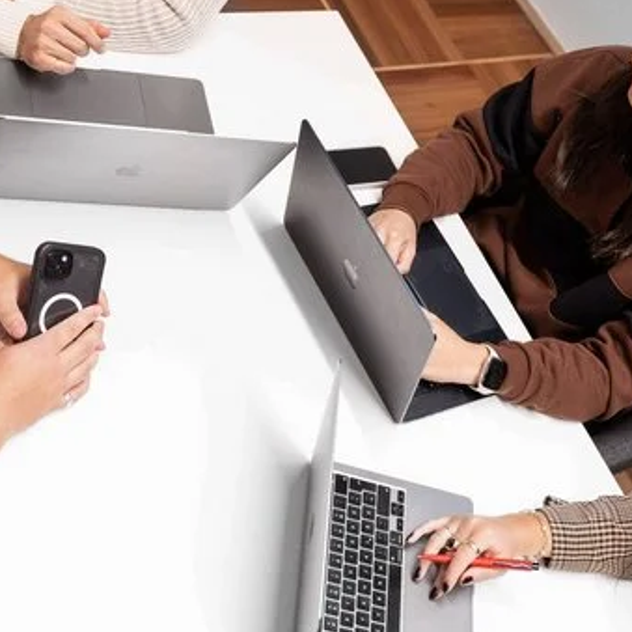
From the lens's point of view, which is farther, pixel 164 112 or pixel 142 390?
pixel 164 112

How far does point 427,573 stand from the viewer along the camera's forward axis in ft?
4.18

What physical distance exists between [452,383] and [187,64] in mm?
639

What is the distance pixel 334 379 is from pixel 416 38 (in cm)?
200

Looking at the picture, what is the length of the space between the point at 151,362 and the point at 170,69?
0.54 meters

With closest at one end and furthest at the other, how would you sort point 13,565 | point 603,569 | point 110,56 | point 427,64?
point 13,565 → point 603,569 → point 110,56 → point 427,64

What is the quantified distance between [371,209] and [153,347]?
1.45 feet

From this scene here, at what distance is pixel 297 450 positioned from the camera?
4.33ft

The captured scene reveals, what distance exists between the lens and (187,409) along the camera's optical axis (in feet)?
4.25

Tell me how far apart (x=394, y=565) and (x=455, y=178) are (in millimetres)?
650

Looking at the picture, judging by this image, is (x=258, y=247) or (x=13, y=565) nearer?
(x=13, y=565)

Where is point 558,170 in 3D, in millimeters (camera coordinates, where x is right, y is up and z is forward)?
(373, 223, 1681)

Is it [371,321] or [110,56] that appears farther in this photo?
[110,56]

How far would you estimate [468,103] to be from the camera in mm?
3049

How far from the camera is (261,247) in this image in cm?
149

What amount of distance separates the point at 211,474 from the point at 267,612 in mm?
164

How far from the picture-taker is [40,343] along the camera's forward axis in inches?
47.7

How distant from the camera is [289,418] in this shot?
1.34 m

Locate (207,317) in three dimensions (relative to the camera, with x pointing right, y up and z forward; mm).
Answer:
(-134, -1, 1391)

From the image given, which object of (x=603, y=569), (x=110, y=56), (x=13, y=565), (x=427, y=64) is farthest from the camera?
(x=427, y=64)

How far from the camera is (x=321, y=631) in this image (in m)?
1.18

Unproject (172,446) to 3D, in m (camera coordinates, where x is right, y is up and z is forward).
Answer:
(-0.16, -0.14, 1.26)

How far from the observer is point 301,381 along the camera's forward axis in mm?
1380
